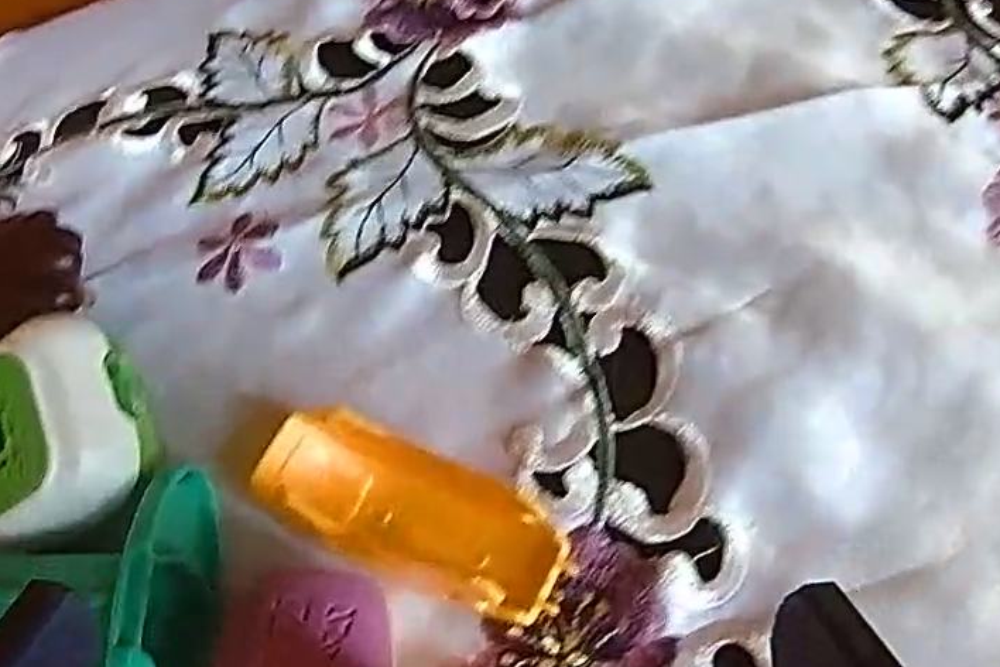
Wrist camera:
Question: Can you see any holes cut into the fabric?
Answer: Yes, along the stem.

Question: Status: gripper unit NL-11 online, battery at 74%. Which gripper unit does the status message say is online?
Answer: NL-11

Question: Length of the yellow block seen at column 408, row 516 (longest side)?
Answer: About 7.1 cm.

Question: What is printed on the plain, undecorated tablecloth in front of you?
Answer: It isn't plain; it has embroidered leaves and flowers.

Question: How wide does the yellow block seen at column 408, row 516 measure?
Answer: About 2.7 cm.

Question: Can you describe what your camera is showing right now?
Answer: A pale cloth with embroidered leaves, purple flowers and cut-out holes covers the surface. A see-through orange plastic piece lies on it, with green, white and pink objects gathered at the lower left. Dark shapes that may be your gripper's fingers show at the bottom edge.

